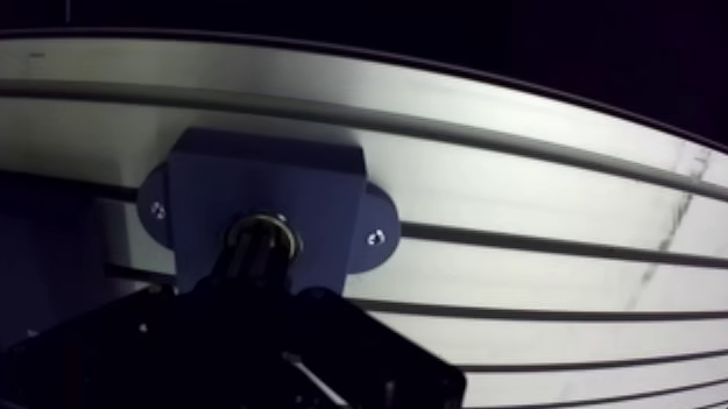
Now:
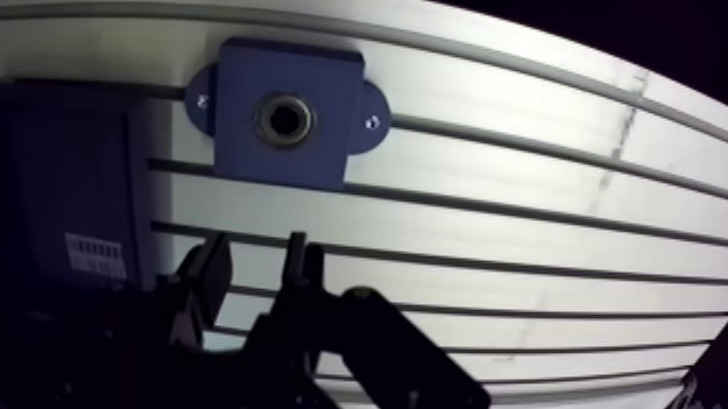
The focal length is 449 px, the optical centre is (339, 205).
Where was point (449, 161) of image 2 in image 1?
[468, 271]
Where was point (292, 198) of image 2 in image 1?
hidden
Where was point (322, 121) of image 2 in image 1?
[309, 246]
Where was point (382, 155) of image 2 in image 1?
[388, 269]
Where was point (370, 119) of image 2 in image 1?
[375, 234]
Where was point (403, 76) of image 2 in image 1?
[416, 175]
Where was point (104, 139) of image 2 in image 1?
[53, 241]
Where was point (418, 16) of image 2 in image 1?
[437, 99]
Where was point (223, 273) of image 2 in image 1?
out of view
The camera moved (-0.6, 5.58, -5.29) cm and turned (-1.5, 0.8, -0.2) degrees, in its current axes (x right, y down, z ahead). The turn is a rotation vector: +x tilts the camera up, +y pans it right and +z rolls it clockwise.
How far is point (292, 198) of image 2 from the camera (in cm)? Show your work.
Same point in image 1: hidden, so can't triangulate
Depth by eye: about 28.9 cm
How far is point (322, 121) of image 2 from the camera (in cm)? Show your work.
Same point in image 1: (309, 246)
Lens distortion: small
Corrected for the turn = (309, 246) rotated by (1.5, -0.8, 0.2) degrees = (303, 234)
Shift in y = 234 - 121 = 113 px
Pixels from centre = 234 - 205 = 29 px
Depth = (focal length * move down - pixels from centre * move ahead) / shift = (449 * 5.58 - 29 * (-5.29)) / 113 = (2505.42 - (-153.41)) / 113 = 2658.83 / 113 = 23.5 cm
